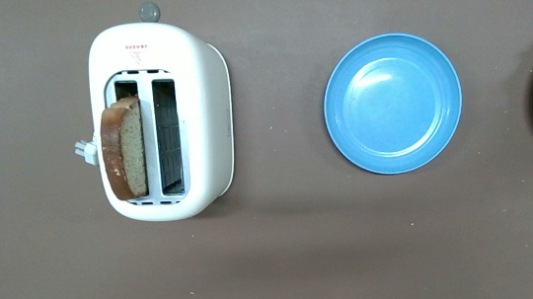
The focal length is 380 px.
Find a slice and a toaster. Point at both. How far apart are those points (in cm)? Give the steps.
Slice: at (120, 121), depth ≈ 37.6 cm
Toaster: at (154, 62), depth ≈ 40.6 cm
Gap across the image ≈ 7.3 cm
Depth gap = 40.6 - 37.6 = 3.0 cm
Straight-line distance = √(gap across the image² + depth gap²) = √(7.3² + 3.0²) = 7.9 cm
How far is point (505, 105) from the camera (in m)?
0.568
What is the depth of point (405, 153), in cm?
57.4
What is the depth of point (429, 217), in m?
0.606
